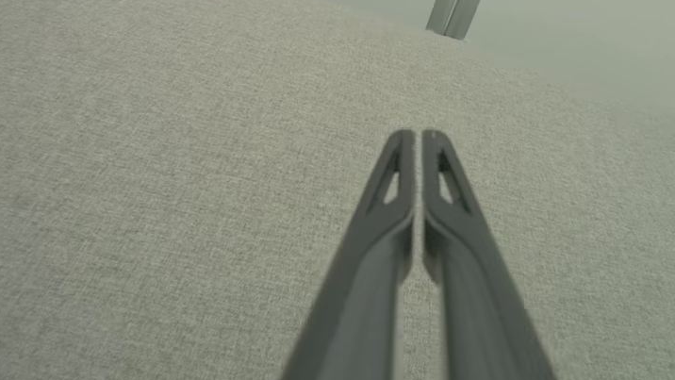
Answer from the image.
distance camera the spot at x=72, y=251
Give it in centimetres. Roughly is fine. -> 22
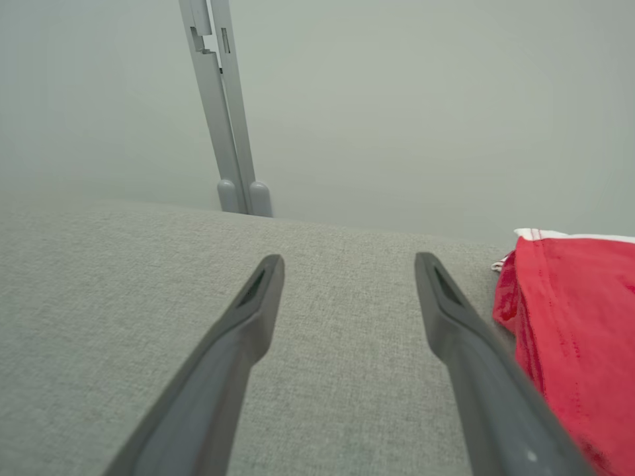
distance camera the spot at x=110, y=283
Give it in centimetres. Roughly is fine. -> 25
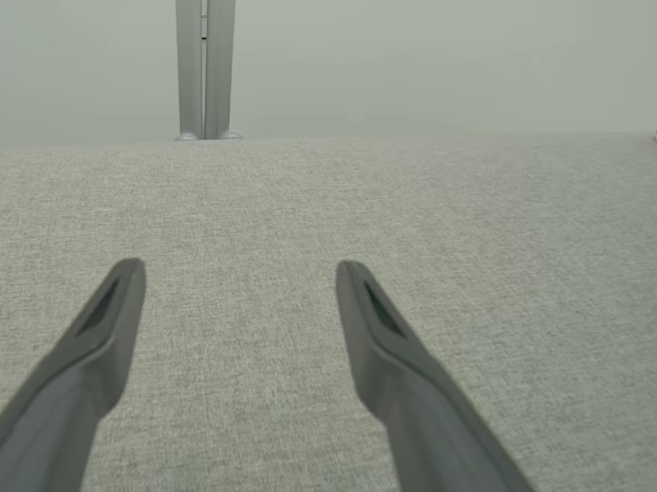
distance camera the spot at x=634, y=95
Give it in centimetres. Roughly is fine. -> 93
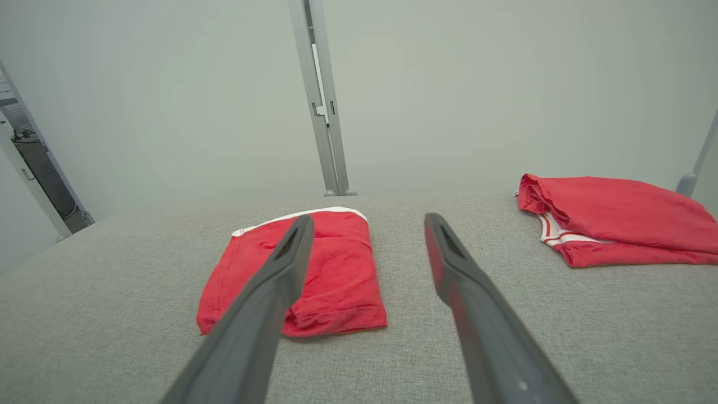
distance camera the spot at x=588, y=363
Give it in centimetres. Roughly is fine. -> 20
